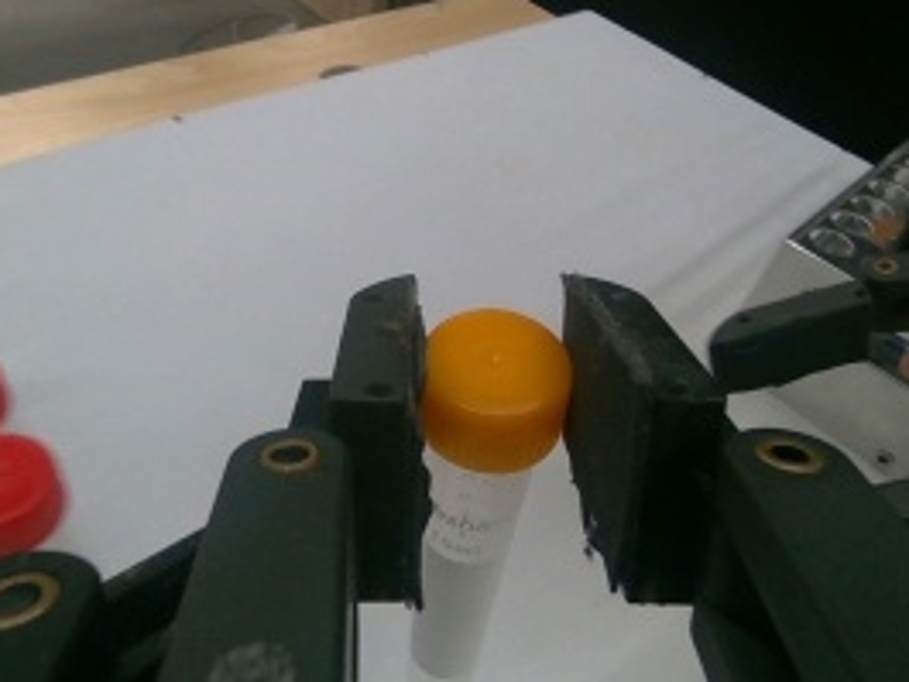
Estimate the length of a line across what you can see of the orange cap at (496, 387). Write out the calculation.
Physical span ≈ 2.3 cm
Opposite edges: (490, 472), (503, 311)
Span in the image = √((503 - 490)² + (472 - 311)²) = 162 px
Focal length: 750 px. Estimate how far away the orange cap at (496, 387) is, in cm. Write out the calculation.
Distance = focal length · physical span / span in the image = 750 · 2.3 / 162 = 10.6 cm
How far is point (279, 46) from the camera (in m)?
0.565
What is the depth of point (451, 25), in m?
0.636
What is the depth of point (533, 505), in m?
0.294
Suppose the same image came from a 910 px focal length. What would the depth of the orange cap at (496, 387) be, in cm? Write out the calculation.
Distance = focal length · physical span / span in the image = 910 · 2.3 / 162 = 12.9 cm
